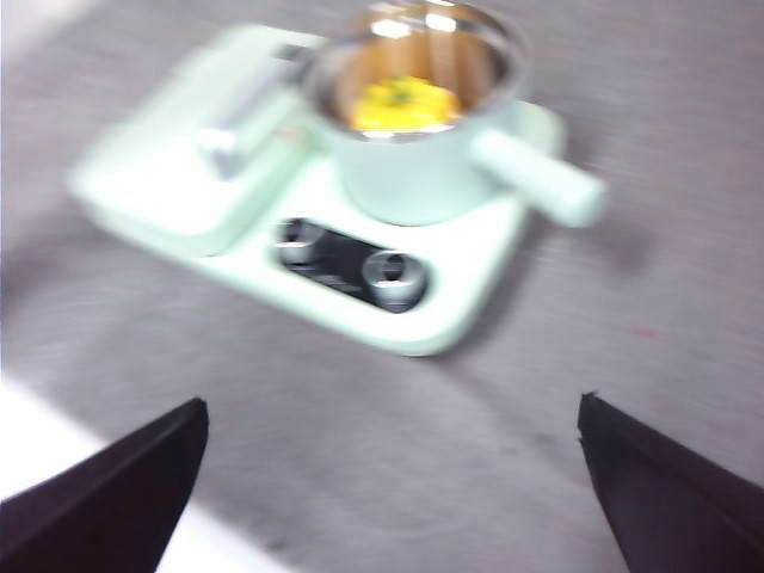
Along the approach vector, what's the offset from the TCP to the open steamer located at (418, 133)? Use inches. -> Looks like 9.6 inches.
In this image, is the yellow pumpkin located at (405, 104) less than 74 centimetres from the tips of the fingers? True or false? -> True
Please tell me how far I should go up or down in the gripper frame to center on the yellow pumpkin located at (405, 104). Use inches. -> You'd move 2.0 inches up.
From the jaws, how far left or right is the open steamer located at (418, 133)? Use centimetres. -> My estimate is 1.6 centimetres right.
